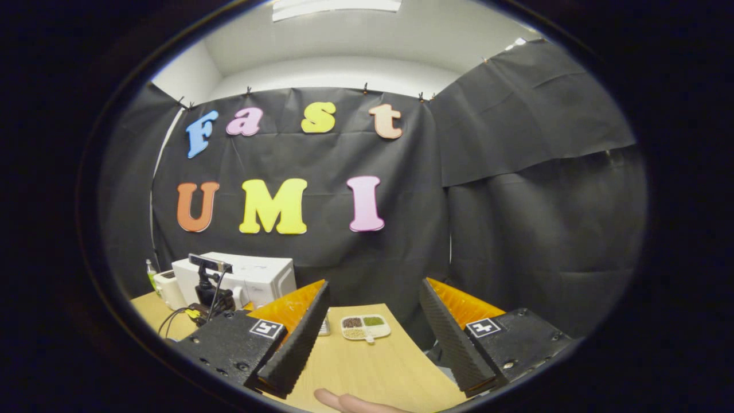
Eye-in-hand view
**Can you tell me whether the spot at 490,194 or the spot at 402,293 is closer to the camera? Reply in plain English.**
Between the spot at 402,293 and the spot at 490,194, the nearer to the camera turns out to be the spot at 490,194.

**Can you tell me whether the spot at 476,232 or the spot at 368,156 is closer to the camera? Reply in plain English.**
Between the spot at 368,156 and the spot at 476,232, the nearer to the camera turns out to be the spot at 476,232.

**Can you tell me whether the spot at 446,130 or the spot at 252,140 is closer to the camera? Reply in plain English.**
Between the spot at 252,140 and the spot at 446,130, the nearer to the camera turns out to be the spot at 252,140.

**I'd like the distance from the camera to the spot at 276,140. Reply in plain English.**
The distance from the camera to the spot at 276,140 is 33.4 inches.

